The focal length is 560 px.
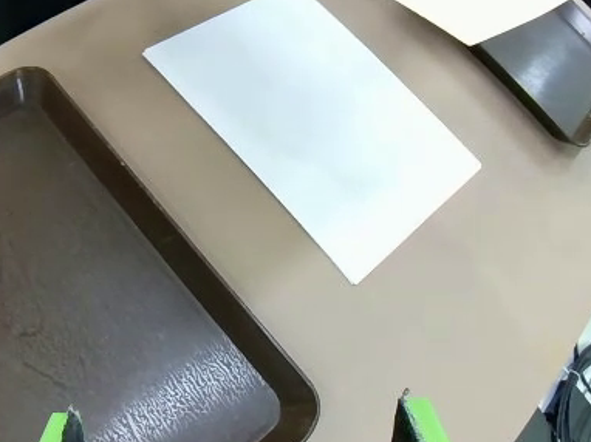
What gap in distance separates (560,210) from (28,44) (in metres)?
0.59

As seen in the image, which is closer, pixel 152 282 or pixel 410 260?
pixel 152 282

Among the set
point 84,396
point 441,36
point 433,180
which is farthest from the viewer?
point 441,36

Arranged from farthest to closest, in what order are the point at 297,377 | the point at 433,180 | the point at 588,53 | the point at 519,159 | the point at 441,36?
the point at 588,53 > the point at 441,36 > the point at 519,159 > the point at 433,180 > the point at 297,377

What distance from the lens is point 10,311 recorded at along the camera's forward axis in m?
0.38

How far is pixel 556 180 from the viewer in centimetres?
60.8

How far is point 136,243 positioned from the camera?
42.8 centimetres

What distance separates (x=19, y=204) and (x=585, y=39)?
0.80m

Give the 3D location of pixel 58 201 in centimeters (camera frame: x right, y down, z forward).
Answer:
(-19.1, -1.7, 42.2)

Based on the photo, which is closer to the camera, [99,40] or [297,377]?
[297,377]

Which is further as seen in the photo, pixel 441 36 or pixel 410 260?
pixel 441 36

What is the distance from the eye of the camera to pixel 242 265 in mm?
453

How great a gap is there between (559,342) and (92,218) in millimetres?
460

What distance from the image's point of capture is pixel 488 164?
1.909 feet

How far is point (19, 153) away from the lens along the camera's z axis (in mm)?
429

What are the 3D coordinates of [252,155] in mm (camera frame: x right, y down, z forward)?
(-38, -59, 499)

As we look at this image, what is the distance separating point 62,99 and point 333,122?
255 millimetres

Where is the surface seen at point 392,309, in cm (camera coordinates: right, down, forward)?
(8.5, 7.6, 47.7)

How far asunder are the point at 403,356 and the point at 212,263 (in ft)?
0.59

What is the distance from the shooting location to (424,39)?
636 mm

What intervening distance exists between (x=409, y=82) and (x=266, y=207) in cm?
23.6

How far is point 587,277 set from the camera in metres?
0.56

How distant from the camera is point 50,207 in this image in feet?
1.37
